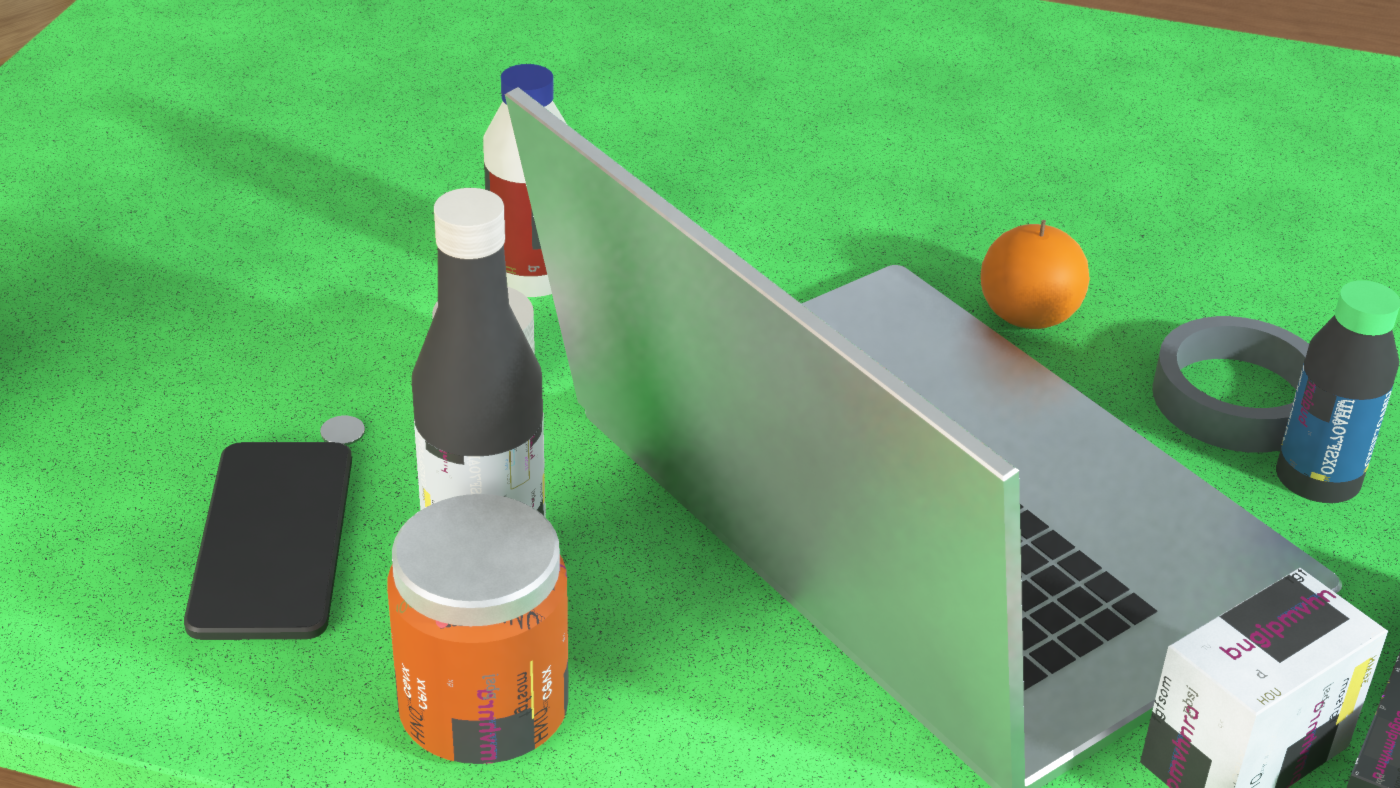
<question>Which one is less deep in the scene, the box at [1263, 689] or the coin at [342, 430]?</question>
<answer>The nearer one is the box.</answer>
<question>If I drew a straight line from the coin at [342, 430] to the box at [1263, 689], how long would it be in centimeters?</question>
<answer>I get 51.1 centimeters.</answer>
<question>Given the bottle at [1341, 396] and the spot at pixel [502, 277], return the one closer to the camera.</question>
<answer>The spot at pixel [502, 277] is closer to the camera.</answer>
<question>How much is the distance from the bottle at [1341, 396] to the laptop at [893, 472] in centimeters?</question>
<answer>Estimated: 32.9 centimeters.</answer>
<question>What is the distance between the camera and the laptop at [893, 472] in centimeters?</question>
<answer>About 84.3 centimeters.</answer>
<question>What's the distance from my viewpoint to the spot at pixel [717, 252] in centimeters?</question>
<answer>That's 87.9 centimeters.</answer>
